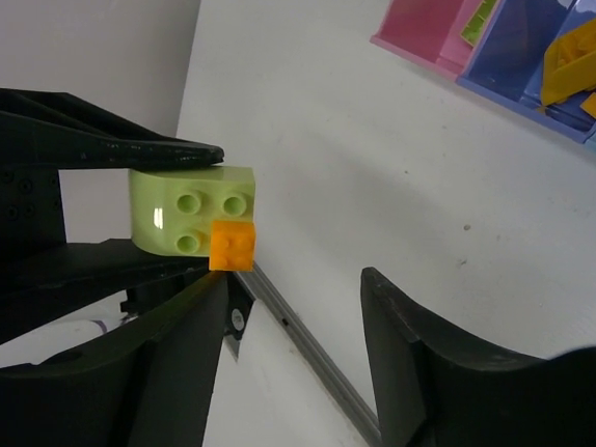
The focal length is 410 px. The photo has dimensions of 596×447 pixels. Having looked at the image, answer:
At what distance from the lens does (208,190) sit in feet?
0.487

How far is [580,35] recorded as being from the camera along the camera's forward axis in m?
0.220

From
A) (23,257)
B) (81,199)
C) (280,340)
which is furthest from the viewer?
(81,199)

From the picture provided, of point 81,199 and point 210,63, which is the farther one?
point 81,199

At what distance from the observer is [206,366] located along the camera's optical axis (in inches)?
4.72

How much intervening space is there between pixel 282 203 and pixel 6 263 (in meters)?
0.342

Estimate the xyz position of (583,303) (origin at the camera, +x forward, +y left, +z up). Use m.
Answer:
(0.244, -0.174, -0.049)

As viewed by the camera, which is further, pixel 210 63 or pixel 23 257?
pixel 210 63

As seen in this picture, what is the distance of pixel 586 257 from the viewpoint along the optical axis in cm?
24.1

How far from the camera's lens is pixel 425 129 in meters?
0.325

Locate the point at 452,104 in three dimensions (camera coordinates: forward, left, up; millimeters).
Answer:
(304, -116, 90)

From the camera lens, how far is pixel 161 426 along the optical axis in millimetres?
86

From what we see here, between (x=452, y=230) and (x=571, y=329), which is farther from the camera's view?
(x=452, y=230)

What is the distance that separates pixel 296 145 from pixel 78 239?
1.838 feet

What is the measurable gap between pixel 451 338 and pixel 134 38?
73.3 cm

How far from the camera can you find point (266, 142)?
1.643 feet

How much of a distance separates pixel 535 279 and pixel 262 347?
364mm

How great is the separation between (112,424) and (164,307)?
43 millimetres

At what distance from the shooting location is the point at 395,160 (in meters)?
0.350

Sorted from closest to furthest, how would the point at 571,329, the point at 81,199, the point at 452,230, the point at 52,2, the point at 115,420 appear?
the point at 115,420 → the point at 571,329 → the point at 452,230 → the point at 52,2 → the point at 81,199

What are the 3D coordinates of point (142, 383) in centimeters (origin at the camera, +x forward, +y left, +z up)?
(7.7, 2.9, -3.0)

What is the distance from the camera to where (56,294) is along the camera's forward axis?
0.455 ft

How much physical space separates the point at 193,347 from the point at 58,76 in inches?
26.84
